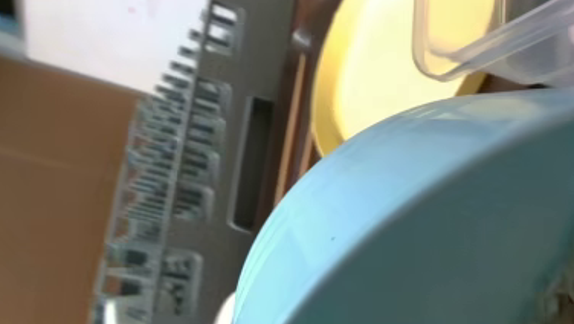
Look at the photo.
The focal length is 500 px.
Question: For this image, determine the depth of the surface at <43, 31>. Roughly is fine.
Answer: About 0.96 metres.

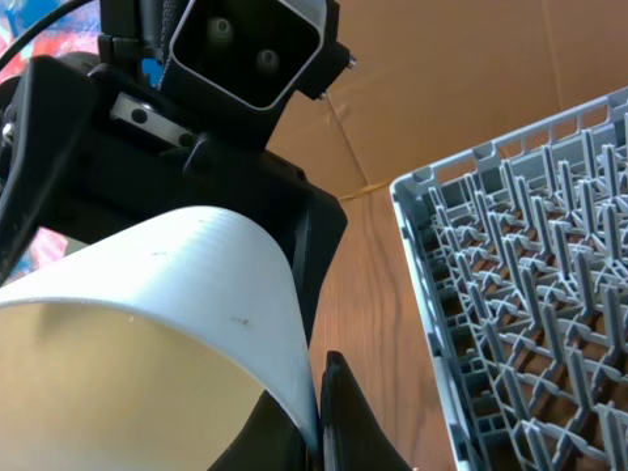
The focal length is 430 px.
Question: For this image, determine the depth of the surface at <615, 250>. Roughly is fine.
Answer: About 0.49 metres.

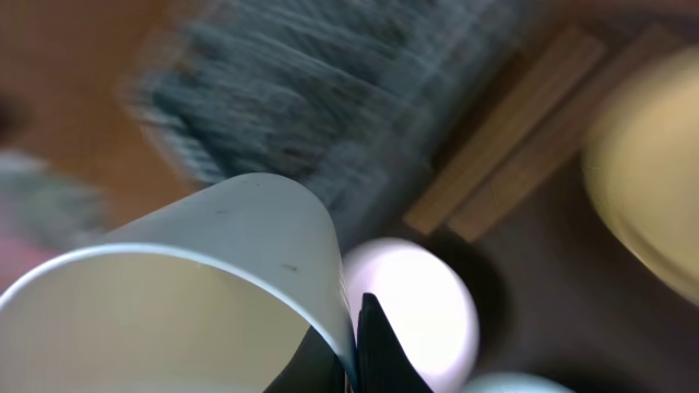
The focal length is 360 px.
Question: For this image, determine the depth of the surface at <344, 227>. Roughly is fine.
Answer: About 0.34 metres.

